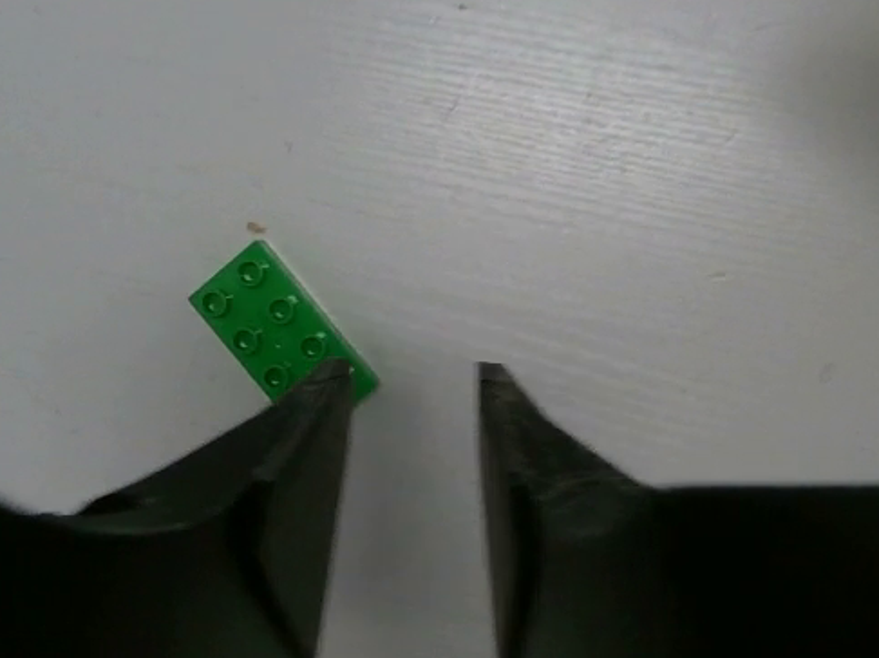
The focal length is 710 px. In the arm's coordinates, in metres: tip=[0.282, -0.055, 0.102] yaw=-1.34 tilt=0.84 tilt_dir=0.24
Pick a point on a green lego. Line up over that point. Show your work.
Green lego: at (274, 324)
Spot straight below the gripper: (425, 334)
Offset right in the picture ≈ -0.050 m
Offset up in the picture ≈ 0.003 m
Picture right, in the arm's axes = (cos(yaw), sin(yaw)) = (cos(-1.34), sin(-1.34)) = (0.229, -0.973)
Picture up, in the arm's axes = (-sin(yaw), cos(yaw)) = (0.973, 0.229)
Move = offset right × picture right + offset up × picture up = -0.050 × (0.229, -0.973) + 0.003 × (0.973, 0.229) = (-0.009, 0.049) m
New position = tip + move = (0.282, -0.055) + (-0.009, 0.049) = (0.273, -0.006) m
Distance to move = √((-0.009)² + 0.049²) = 0.050 m
Lined up before the move (within 0.02 m)? 0.050 ≥ 0.02, so no
